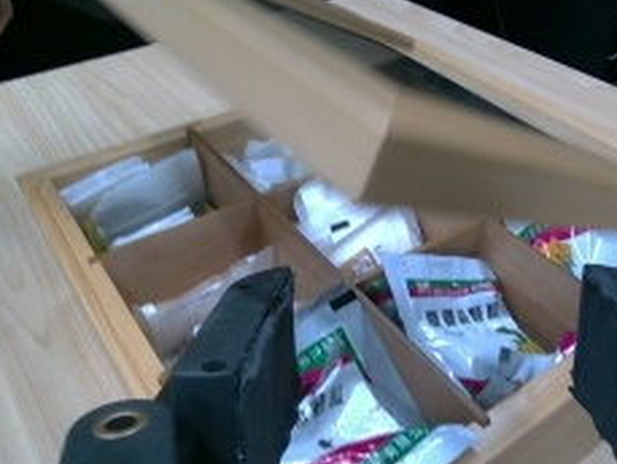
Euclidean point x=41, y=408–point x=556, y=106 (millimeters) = 417
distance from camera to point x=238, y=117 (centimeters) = 31.8
